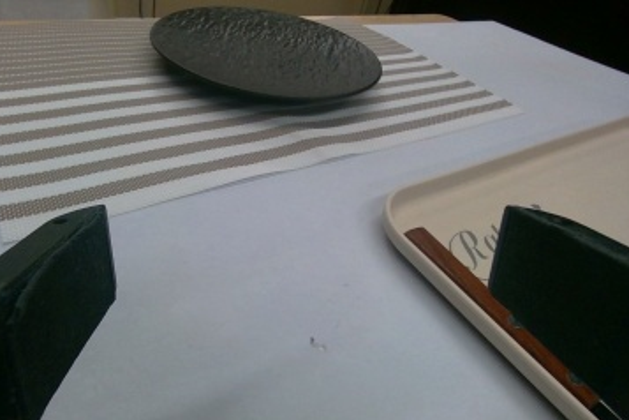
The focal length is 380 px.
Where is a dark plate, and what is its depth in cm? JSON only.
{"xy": [266, 53], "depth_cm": 36.8}
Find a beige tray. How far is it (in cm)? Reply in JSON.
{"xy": [568, 177], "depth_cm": 28.8}
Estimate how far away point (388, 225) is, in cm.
20.1
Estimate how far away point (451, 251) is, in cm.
20.9
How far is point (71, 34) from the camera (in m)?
0.36
